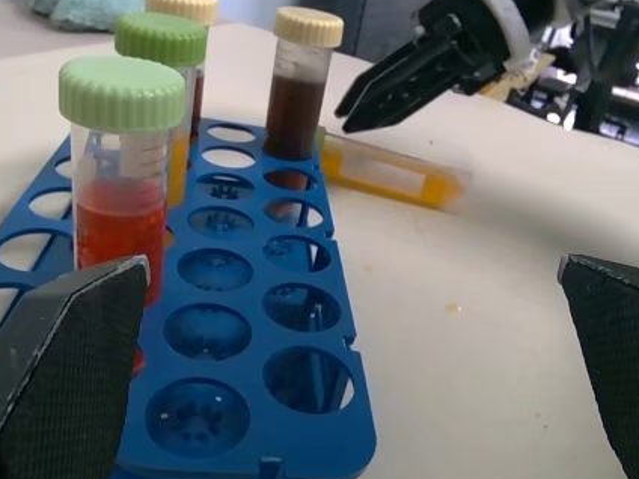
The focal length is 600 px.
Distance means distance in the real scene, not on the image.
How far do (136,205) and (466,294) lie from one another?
0.661ft

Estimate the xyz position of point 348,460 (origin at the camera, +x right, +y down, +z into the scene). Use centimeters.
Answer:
(0.8, 5.7, 15.5)

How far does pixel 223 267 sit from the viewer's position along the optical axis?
8.83 inches

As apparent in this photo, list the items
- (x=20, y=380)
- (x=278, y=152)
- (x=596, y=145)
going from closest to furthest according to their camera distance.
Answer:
(x=20, y=380) < (x=278, y=152) < (x=596, y=145)

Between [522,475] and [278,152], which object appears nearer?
[522,475]

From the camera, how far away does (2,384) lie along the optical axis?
0.061 meters

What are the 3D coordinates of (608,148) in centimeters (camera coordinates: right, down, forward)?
(29.6, -9.4, 61.0)

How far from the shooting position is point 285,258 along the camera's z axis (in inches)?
9.49

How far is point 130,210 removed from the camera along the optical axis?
0.171 meters

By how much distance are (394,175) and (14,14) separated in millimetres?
499

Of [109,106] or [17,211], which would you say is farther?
[17,211]

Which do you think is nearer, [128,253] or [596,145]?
[128,253]

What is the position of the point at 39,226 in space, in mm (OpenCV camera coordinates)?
(-105, -5, 219)

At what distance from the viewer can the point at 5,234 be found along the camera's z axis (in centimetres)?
20.9

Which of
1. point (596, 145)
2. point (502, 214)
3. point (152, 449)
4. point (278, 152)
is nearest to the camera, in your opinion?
point (152, 449)

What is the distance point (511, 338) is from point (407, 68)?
16.7 cm

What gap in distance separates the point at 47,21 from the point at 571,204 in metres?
0.560

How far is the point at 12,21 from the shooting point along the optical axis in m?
0.603

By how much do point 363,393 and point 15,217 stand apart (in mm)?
146

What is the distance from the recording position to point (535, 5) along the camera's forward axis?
0.351 meters

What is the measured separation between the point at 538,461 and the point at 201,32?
0.679 feet

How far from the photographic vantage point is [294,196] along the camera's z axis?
0.921 feet

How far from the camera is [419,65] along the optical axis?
0.349 meters
